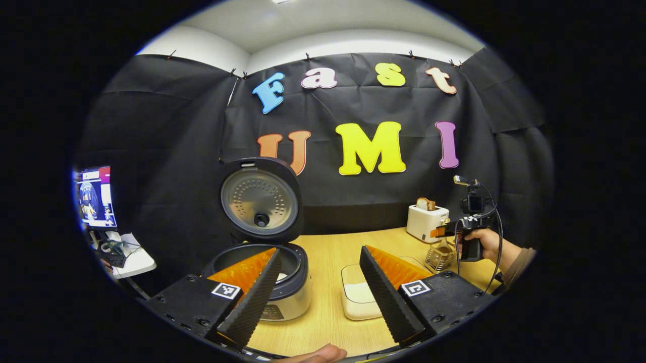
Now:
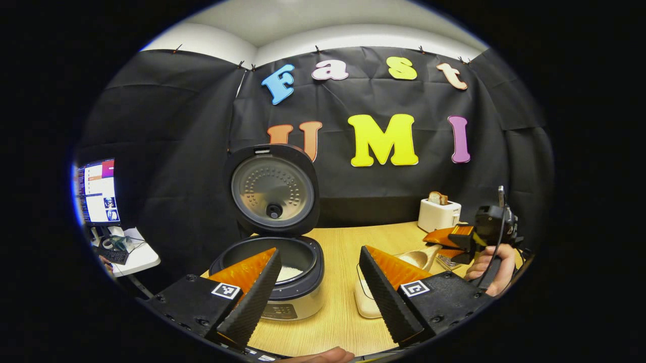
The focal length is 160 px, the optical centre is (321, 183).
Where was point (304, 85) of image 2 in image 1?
[294, 94]
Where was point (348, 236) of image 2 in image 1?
[336, 242]
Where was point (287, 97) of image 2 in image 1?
[277, 106]
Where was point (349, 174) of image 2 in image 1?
[337, 183]
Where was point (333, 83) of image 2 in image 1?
[322, 91]
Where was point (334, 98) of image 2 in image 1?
[322, 106]
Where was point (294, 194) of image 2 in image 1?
[279, 205]
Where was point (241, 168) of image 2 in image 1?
[229, 179]
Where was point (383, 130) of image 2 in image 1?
[370, 138]
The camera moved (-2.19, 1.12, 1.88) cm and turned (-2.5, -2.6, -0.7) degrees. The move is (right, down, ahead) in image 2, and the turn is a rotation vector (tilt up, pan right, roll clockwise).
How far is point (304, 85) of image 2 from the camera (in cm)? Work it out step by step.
Same point in image 1: (294, 94)
Lens distortion: too large to triangulate
Depth by eye ≈ 79.9 cm
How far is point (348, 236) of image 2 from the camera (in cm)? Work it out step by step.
Same point in image 1: (336, 242)
Lens distortion: too large to triangulate
Depth by eye ≈ 67.3 cm
